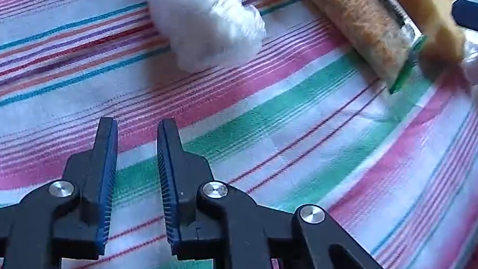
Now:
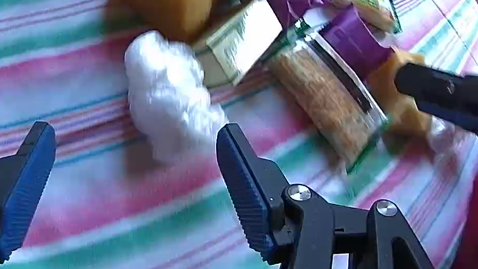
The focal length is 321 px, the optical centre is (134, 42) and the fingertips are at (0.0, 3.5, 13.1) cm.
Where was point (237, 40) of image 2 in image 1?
out of view
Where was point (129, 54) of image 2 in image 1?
out of view
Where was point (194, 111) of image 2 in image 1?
[226, 7]
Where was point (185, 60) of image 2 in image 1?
out of view
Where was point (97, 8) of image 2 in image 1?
out of view
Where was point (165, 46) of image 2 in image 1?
out of view
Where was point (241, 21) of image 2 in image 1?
out of view
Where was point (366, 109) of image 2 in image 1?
[401, 24]
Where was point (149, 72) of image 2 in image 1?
out of view
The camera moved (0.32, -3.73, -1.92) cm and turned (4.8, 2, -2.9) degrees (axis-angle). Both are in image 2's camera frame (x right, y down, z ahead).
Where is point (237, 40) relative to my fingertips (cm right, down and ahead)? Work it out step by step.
Same point in image 1: out of view, so can't triangulate
Depth by eye ≈ 18.8 cm
Right of the camera ≈ 6.2 cm
Down from the camera ≈ -0.1 cm
From the fingertips = (right, down, depth) - fingertips = (6.2, -0.1, 18.8) - (0.0, 3.5, 13.1) = (6.2, -3.6, 5.7) cm
Would the fingertips close on that exact spot? no
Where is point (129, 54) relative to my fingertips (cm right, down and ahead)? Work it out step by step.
Same point in image 1: out of view, so can't triangulate
Depth by eye ≈ 17.6 cm
Right of the camera = (x - centre x) · depth / focal length = (129 - 134) · 17.6 / 321 = -0.3 cm
Down from the camera = (y - centre y) · depth / focal length = (54 - 42) · 17.6 / 321 = 0.7 cm
From the fingertips = (right, down, depth) - fingertips = (-0.3, 0.7, 17.6) - (0.0, 3.5, 13.1) = (-0.3, -2.8, 4.5) cm
Would the fingertips close on that exact spot? no
